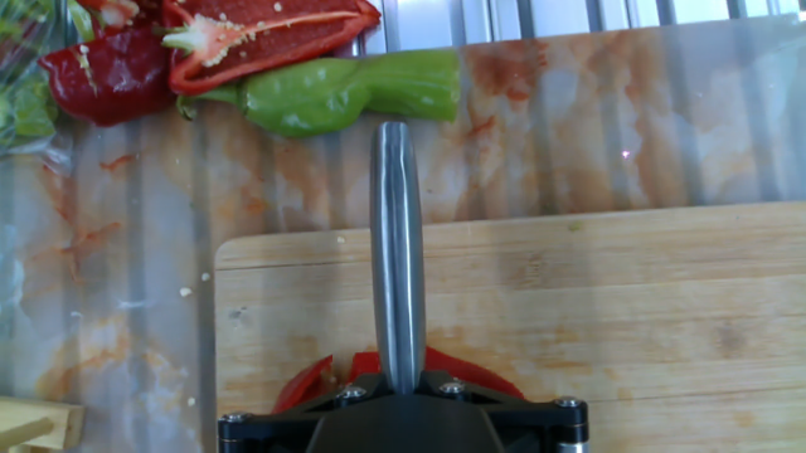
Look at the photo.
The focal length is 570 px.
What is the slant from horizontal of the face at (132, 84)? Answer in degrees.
43
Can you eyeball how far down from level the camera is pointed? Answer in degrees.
81
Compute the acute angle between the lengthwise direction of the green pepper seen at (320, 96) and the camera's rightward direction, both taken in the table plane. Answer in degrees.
5
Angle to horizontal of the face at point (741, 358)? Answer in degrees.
0
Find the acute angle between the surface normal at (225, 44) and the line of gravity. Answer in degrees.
34
